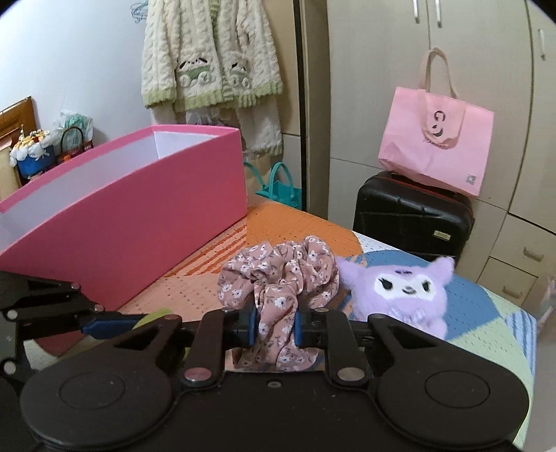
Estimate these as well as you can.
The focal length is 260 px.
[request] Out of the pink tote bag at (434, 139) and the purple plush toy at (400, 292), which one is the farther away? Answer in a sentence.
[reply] Of the pink tote bag at (434, 139) and the purple plush toy at (400, 292), the more remote from the camera is the pink tote bag.
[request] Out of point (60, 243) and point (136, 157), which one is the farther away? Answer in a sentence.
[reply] Of point (60, 243) and point (136, 157), the more remote from the camera is point (136, 157).
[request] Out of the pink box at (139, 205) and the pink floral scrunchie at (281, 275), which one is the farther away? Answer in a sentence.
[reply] Of the pink box at (139, 205) and the pink floral scrunchie at (281, 275), the more remote from the camera is the pink box.
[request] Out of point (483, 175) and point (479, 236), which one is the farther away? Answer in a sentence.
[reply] Of point (483, 175) and point (479, 236), the more remote from the camera is point (479, 236).
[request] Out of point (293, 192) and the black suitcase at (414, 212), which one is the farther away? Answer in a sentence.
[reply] Of point (293, 192) and the black suitcase at (414, 212), the more remote from the camera is point (293, 192).
